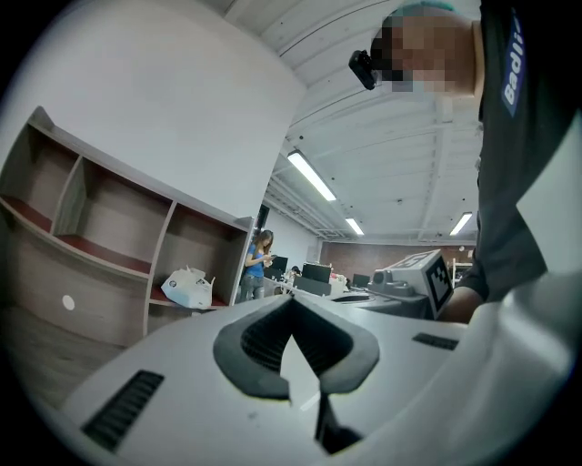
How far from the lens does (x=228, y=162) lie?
1.768 ft

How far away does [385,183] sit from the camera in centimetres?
227.0

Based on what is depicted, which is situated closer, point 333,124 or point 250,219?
point 250,219

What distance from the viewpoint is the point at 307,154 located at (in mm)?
2163

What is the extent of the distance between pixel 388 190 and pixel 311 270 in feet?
7.536

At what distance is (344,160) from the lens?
2083 millimetres

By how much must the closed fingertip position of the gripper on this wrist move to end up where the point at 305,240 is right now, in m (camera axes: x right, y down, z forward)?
(0.523, 0.312, 5.177)

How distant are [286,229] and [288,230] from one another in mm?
86

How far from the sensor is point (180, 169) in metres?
0.395

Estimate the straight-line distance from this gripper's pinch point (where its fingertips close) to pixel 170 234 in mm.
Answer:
493

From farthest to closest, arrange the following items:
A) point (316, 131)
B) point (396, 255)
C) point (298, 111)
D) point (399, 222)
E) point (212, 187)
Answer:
1. point (396, 255)
2. point (399, 222)
3. point (316, 131)
4. point (298, 111)
5. point (212, 187)

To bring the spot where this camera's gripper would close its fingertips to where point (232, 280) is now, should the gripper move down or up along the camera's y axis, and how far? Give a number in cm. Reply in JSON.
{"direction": "down", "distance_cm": 11.9}

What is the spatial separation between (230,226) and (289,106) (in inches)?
41.51

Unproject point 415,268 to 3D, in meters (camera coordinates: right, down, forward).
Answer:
(0.135, 0.041, 0.117)

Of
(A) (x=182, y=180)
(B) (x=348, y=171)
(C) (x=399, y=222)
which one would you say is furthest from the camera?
(C) (x=399, y=222)

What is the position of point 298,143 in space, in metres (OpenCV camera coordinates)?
(0.117, -1.413, 1.981)

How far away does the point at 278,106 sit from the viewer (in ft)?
2.475

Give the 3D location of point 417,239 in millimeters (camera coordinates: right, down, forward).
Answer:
(4566, 307, 3925)

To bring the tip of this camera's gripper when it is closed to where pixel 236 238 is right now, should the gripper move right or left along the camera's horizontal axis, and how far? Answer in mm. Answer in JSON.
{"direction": "left", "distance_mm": 218}

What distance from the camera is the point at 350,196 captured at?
299.9 cm

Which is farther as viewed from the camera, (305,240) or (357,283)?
(305,240)

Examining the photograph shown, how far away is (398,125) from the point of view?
1165 millimetres

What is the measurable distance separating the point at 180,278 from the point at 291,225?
4.512m

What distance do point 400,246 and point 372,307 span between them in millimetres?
5632

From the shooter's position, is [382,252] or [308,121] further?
[382,252]

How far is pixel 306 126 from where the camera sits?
5.458ft

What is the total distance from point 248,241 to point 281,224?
13.301ft
